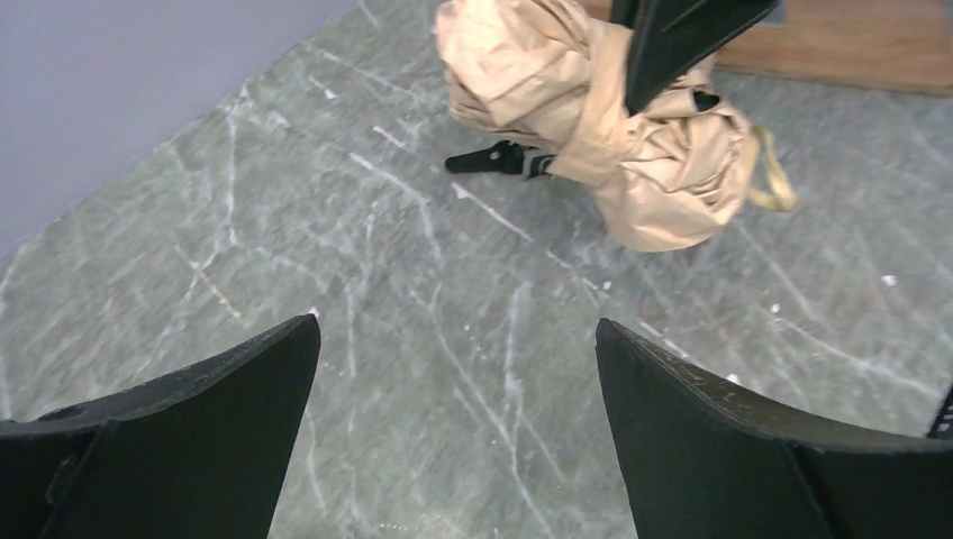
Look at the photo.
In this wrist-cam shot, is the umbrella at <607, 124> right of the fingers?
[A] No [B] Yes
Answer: [B]
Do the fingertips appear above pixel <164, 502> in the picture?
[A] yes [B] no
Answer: [A]
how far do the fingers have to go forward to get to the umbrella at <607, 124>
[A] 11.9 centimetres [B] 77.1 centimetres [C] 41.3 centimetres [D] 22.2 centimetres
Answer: [A]
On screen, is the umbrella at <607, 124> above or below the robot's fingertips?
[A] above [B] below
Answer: [A]
